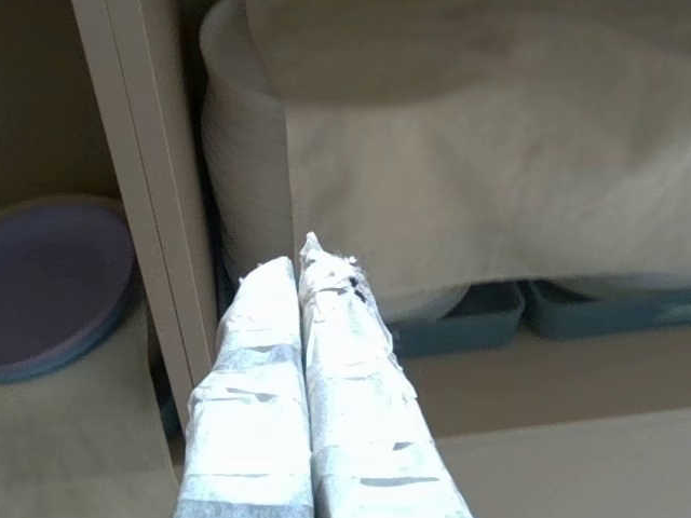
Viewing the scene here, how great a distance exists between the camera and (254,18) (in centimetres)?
52.2

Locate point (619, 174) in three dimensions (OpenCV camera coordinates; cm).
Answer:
(17.9, -5.5, 50.1)

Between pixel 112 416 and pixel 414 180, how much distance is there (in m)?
0.28

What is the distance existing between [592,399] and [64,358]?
41.0 cm

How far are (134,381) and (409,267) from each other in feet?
0.74

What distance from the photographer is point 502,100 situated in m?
0.48

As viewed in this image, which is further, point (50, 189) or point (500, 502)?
point (50, 189)

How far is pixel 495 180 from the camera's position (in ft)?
1.63

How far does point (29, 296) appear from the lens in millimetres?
551

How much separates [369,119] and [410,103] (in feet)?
0.09

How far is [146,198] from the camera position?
362mm

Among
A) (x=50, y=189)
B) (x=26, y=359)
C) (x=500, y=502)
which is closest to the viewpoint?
(x=26, y=359)

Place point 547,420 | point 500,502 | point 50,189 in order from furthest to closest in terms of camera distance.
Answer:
point 50,189, point 500,502, point 547,420

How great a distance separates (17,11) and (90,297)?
26.4 cm

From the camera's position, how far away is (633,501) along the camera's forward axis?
64.3 cm

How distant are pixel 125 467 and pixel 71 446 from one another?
45mm

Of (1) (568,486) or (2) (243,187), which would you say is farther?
(1) (568,486)

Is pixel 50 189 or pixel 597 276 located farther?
pixel 50 189

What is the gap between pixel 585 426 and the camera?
0.56 meters

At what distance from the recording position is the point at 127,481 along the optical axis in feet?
1.69

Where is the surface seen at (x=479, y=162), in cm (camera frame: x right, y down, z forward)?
(8.7, -6.4, 48.9)

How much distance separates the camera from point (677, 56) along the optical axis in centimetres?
50.8

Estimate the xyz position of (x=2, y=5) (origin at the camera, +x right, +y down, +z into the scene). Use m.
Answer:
(-0.297, -0.220, 0.580)
